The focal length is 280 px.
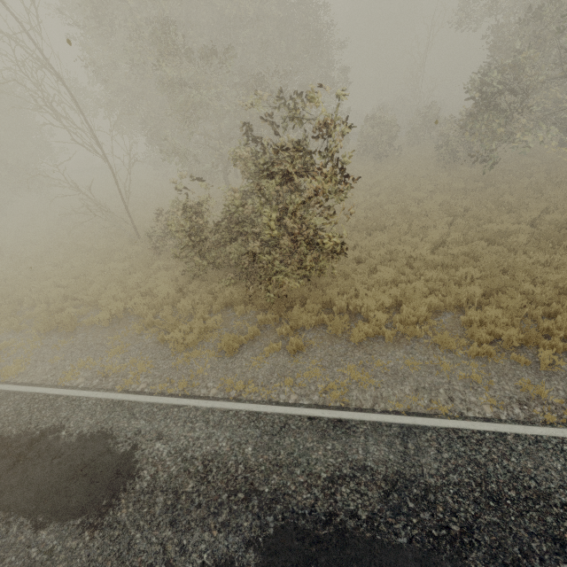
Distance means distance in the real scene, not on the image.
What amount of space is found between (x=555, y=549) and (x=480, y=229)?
10.8 m

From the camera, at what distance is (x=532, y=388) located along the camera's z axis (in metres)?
5.92

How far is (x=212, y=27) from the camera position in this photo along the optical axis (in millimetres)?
18156

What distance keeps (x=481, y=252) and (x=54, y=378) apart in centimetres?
1373

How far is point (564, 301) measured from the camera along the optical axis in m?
7.63

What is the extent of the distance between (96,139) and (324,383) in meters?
14.0

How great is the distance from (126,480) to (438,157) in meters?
24.2

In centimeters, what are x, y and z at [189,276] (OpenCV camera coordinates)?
(-372, -26, 1119)

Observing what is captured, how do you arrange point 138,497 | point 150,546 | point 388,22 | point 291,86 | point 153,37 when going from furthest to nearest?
point 388,22
point 291,86
point 153,37
point 138,497
point 150,546

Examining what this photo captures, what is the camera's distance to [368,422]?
5.70 metres

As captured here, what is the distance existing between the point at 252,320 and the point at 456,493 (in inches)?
246

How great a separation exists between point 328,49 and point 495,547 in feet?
87.7

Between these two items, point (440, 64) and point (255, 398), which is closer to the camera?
point (255, 398)

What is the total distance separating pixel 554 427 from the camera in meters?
5.20

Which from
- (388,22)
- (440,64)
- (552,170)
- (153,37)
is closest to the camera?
(153,37)

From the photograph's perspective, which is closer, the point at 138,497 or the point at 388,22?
the point at 138,497

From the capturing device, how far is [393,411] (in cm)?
591

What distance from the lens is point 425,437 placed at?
17.4 ft

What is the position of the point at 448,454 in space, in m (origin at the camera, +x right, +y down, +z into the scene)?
(2.92, 3.01, 5.01)

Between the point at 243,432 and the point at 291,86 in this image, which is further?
the point at 291,86

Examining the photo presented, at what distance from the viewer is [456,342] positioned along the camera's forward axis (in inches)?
281

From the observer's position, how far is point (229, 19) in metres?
15.3

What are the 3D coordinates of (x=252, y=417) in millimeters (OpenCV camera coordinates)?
(-676, 2885, 6094)
